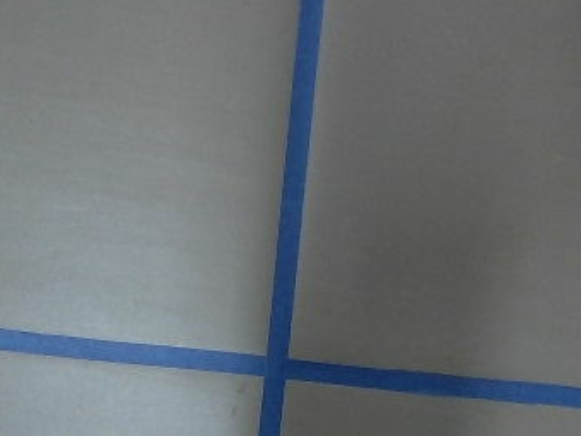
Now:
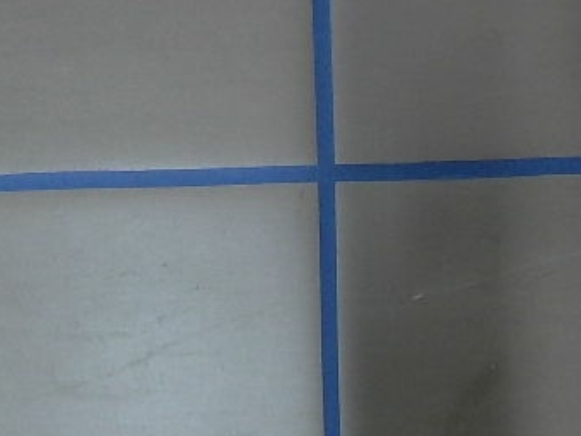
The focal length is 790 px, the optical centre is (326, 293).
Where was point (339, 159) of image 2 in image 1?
[293, 354]
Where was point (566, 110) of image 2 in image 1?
[578, 331]
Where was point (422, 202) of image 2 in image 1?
[389, 417]
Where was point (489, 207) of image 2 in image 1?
[469, 433]
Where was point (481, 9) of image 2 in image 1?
[491, 198]
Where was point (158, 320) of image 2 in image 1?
out of view
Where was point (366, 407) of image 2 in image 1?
out of view
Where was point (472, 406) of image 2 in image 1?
out of view
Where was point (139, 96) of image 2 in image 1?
[52, 245]
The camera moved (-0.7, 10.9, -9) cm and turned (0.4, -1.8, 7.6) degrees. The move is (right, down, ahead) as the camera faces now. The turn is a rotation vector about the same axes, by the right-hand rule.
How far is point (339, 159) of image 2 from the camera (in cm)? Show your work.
Same point in image 1: (293, 354)
Lens distortion: small
With the camera's turn undone = (293, 354) rotated by (-0.4, 1.8, -7.6) degrees = (326, 362)
Parallax in y = 362 - 159 = 203 px
Pixels from centre = 362 - 293 = 69 px
Depth = (focal length × move down - pixels from centre × move ahead) / parallax = (790 × 10.9 - 69 × (-9)) / 203 = (8611 - (-621)) / 203 = 9232 / 203 = 45.5 cm
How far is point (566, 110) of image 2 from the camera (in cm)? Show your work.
Same point in image 1: (578, 331)
Lens distortion: small
With the camera's turn undone = (578, 331) rotated by (-0.4, 1.8, -7.6) degrees = (609, 301)
Parallax in y = 301 - 110 = 191 px
Pixels from centre = 301 - 293 = 8 px
Depth = (focal length × move down - pixels from centre × move ahead) / parallax = (790 × 10.9 - 8 × (-9)) / 191 = (8611 - (-72)) / 191 = 8683 / 191 = 45.5 cm
